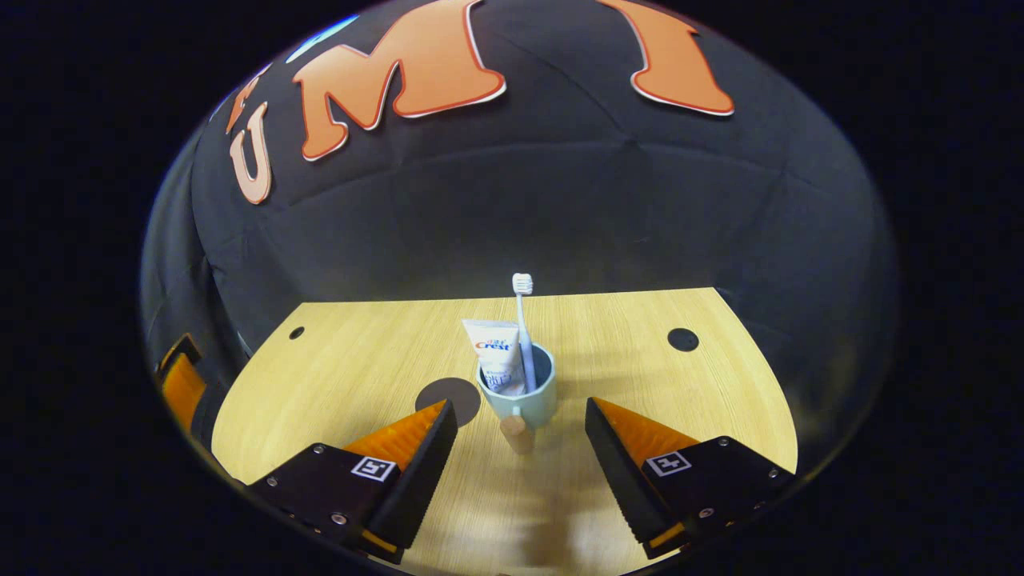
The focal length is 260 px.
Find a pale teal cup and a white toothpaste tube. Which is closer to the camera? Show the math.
Pale teal cup: pixel (528, 405), depth ≈ 22.2 cm
White toothpaste tube: pixel (496, 352), depth ≈ 19.8 cm
Comparison: 19.8 < 22.2
Answer: white toothpaste tube
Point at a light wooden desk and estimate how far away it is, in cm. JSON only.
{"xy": [360, 376], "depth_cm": 37.2}
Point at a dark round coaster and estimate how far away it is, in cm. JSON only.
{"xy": [450, 386], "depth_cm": 34.5}
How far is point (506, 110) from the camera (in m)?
0.25
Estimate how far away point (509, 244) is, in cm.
41.5
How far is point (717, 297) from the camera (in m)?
0.41
